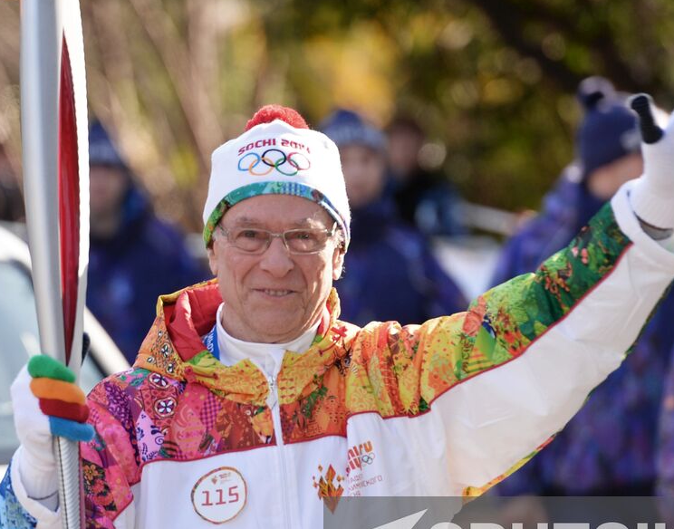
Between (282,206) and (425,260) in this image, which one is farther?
(425,260)

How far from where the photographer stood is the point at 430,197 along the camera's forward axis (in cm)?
1939

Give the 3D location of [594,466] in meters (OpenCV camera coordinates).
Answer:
(0.80, 0.63, 10.44)

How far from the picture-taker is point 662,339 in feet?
34.7

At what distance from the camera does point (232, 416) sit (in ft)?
17.7

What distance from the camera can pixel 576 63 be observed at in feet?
75.5

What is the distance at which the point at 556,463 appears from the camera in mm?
10671

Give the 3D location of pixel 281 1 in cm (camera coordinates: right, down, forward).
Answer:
(-38, -178, 2270)

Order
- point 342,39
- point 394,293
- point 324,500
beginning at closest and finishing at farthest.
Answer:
point 324,500
point 394,293
point 342,39

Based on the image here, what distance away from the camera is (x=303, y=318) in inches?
217

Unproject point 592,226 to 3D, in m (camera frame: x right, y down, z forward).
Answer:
(0.40, -0.06, 5.27)

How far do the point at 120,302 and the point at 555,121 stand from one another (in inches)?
606

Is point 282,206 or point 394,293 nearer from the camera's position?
point 282,206

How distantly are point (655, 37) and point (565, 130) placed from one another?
2.18 metres

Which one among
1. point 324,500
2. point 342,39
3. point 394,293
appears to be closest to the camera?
point 324,500

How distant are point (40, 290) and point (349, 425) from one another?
0.54 m

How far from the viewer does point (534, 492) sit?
36.1 ft

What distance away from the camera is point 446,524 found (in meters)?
5.68

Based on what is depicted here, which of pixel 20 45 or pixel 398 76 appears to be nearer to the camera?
pixel 20 45

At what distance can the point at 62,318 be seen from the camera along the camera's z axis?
5.30 meters

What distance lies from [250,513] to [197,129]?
29.5 metres

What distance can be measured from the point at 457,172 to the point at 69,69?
92.0 feet

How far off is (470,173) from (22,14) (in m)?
28.1
